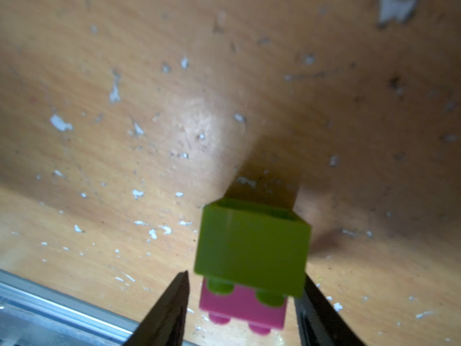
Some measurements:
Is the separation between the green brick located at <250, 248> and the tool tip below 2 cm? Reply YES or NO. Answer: NO
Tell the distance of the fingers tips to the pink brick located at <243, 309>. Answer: 0.024 m
